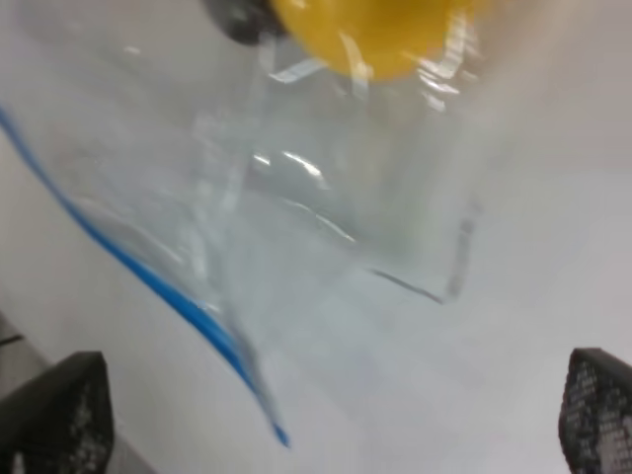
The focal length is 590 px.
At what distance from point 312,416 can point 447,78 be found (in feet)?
0.480

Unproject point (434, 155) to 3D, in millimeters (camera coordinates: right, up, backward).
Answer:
(41, 29, -201)

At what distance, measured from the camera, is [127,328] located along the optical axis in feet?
1.125

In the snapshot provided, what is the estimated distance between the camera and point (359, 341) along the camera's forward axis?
0.230 meters

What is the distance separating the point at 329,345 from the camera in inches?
9.47

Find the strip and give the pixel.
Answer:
(149, 281)

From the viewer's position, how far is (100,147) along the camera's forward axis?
13.02 inches

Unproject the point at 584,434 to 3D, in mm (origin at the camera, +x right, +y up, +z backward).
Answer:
(50, -36, -111)

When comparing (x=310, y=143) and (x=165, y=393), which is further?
(x=165, y=393)

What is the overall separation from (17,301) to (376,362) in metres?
0.313

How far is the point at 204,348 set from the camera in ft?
0.985

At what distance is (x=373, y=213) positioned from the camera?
0.219 m

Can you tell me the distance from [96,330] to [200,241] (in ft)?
0.412

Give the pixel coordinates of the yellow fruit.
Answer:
(380, 34)

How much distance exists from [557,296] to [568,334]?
12mm

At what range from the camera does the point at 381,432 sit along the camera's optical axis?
23.0cm

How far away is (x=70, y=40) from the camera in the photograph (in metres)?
0.336

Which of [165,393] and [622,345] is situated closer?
[622,345]

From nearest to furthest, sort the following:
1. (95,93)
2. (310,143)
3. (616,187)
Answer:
(616,187)
(310,143)
(95,93)
